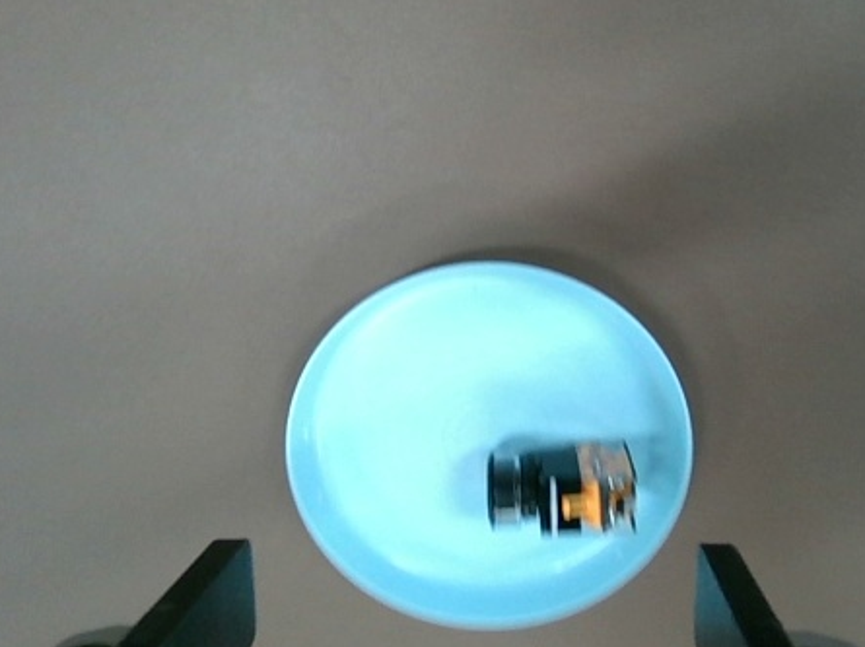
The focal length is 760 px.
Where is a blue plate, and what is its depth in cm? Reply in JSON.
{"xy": [465, 360], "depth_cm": 34.5}
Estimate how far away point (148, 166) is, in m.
0.321
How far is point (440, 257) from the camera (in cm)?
33.5
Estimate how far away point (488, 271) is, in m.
0.325
